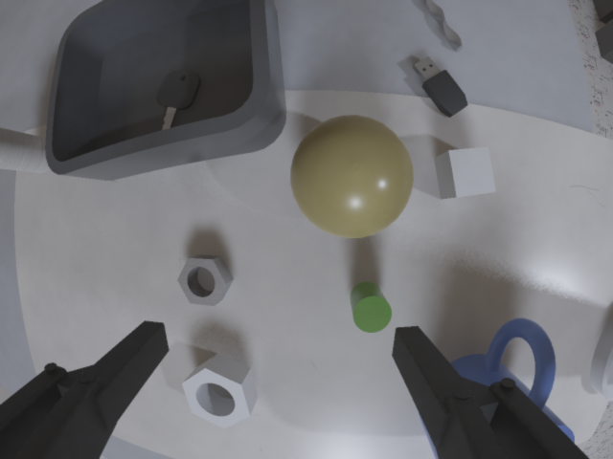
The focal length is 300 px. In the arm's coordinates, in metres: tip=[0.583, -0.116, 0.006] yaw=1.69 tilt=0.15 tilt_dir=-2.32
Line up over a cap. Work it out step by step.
Cap: pixel (370, 307)
Going straight down, the gripper lands at: (295, 301)
Error right in the picture ≈ 0.038 m
Error up in the picture ≈ 0.007 m
Picture right, in the arm's axes = (cos(yaw), sin(yaw)) = (cos(1.69), sin(1.69)) = (-0.119, 0.993)
Picture up, in the arm's axes = (-sin(yaw), cos(yaw)) = (-0.993, -0.119)
Move = error right * picture right + error up * picture up = 0.038 * (-0.119, 0.993) + 0.007 * (-0.993, -0.119) = (-0.011, 0.037) m
New position = tip + move = (0.583, -0.116) + (-0.011, 0.037) = (0.572, -0.079) m
Distance to move = sqrt((-0.011)^2 + 0.037^2) = 0.039 m
Lined up to begin with (within 0.02 m)? 0.039 >= 0.02, so no
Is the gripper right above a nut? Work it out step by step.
Nut: pixel (193, 284)
Going straight down, the gripper lands at: (295, 301)
Error right in the picture ≈ -0.057 m
Error up in the picture ≈ 0.009 m
Picture right, in the arm's axes = (cos(yaw), sin(yaw)) = (cos(1.69), sin(1.69)) = (-0.119, 0.993)
Picture up, in the arm's axes = (-sin(yaw), cos(yaw)) = (-0.993, -0.119)
Move = error right * picture right + error up * picture up = -0.057 * (-0.119, 0.993) + 0.009 * (-0.993, -0.119) = (-0.002, -0.058) m
New position = tip + move = (0.583, -0.116) + (-0.002, -0.058) = (0.581, -0.174) m
Distance to move = sqrt((-0.002)^2 + (-0.058)^2) = 0.058 m
Lined up (within 0.02 m)? 0.058 >= 0.02, so no
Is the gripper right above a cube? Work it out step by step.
Cube: pixel (465, 172)
Going straight down, the gripper lands at: (295, 301)
Error right in the picture ≈ 0.085 m
Error up in the picture ≈ 0.068 m
Picture right, in the arm's axes = (cos(yaw), sin(yaw)) = (cos(1.69), sin(1.69)) = (-0.119, 0.993)
Picture up, in the arm's axes = (-sin(yaw), cos(yaw)) = (-0.993, -0.119)
Move = error right * picture right + error up * picture up = 0.085 * (-0.119, 0.993) + 0.068 * (-0.993, -0.119) = (-0.078, 0.076) m
New position = tip + move = (0.583, -0.116) + (-0.078, 0.076) = (0.505, -0.040) m
Distance to move = sqrt((-0.078)^2 + 0.076^2) = 0.109 m
Lined up (within 0.02 m)? 0.109 >= 0.02, so no
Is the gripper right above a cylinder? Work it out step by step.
Cylinder: pixel (22, 151)
Going straight down, the gripper lands at: (295, 301)
Error right in the picture ≈ -0.196 m
Error up in the picture ≈ 0.096 m
Picture right, in the arm's axes = (cos(yaw), sin(yaw)) = (cos(1.69), sin(1.69)) = (-0.119, 0.993)
Picture up, in the arm's axes = (-sin(yaw), cos(yaw)) = (-0.993, -0.119)
Move = error right * picture right + error up * picture up = -0.196 * (-0.119, 0.993) + 0.096 * (-0.993, -0.119) = (-0.072, -0.206) m
New position = tip + move = (0.583, -0.116) + (-0.072, -0.206) = (0.511, -0.322) m
Distance to move = sqrt((-0.072)^2 + (-0.206)^2) = 0.218 m
Lined up (within 0.02 m)? 0.218 >= 0.02, so no
